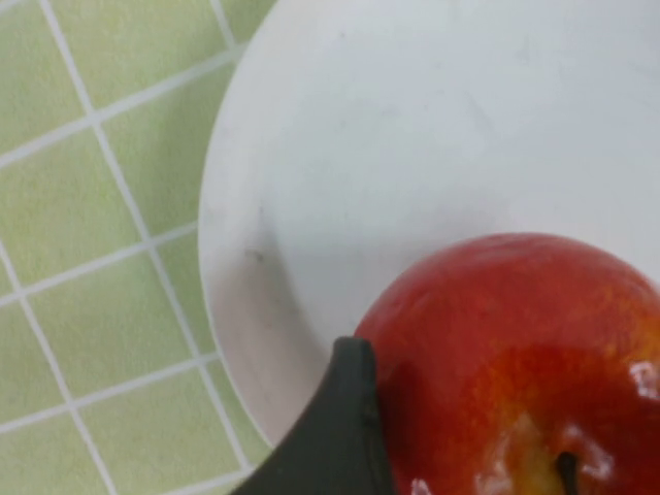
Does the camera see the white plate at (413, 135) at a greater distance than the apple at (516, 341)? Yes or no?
yes
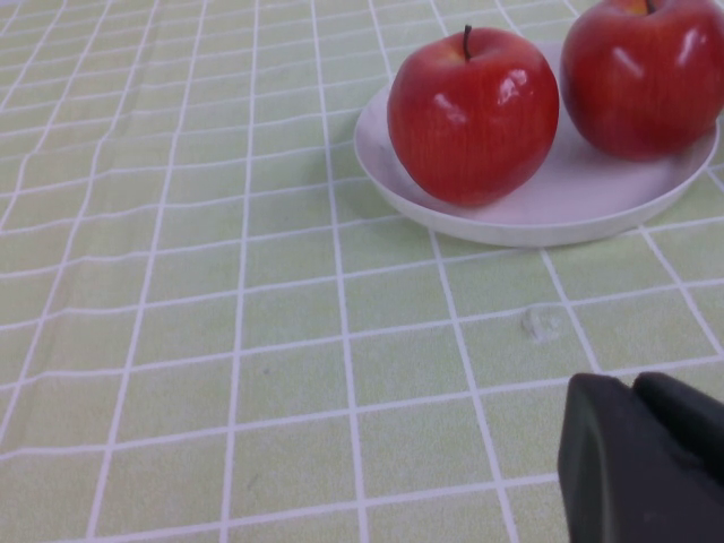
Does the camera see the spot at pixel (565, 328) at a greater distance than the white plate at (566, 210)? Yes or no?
no
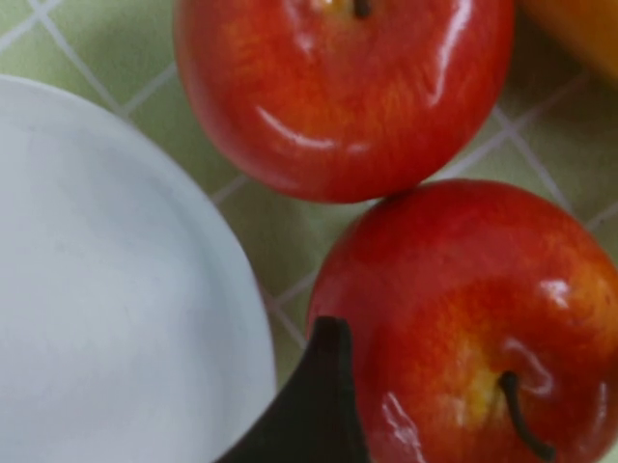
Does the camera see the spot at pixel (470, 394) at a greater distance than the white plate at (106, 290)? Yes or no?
no
